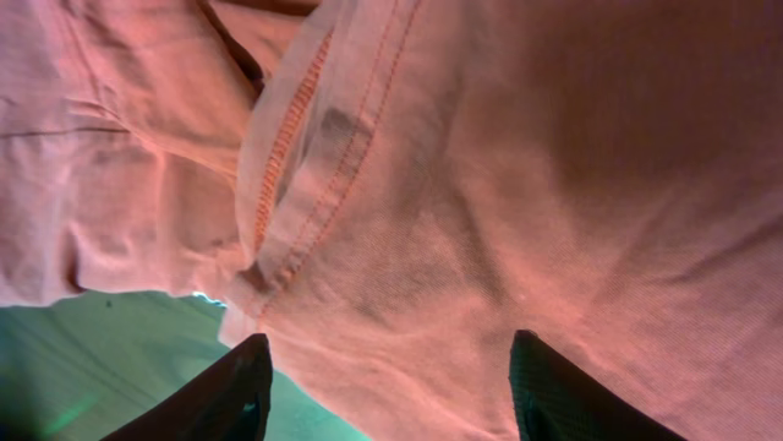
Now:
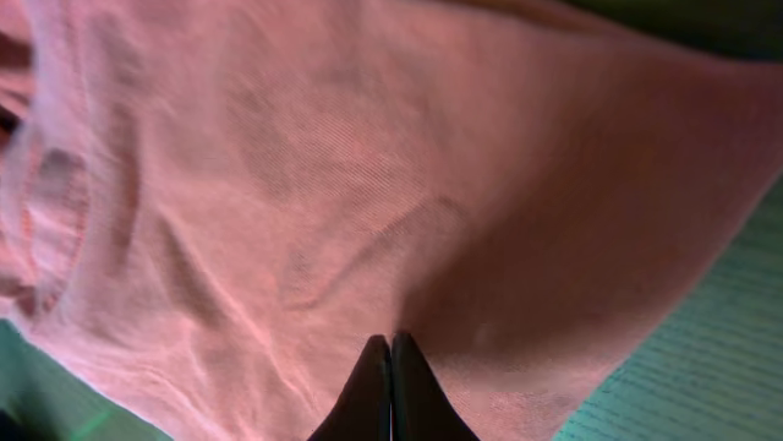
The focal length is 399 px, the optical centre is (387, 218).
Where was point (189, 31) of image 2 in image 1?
out of view
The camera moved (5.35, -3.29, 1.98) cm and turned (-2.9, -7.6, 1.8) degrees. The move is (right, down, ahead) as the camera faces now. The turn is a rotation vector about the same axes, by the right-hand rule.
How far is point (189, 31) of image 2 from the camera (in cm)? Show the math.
Match in image 1: out of view, so can't triangulate
Depth by eye ≈ 13.6 cm
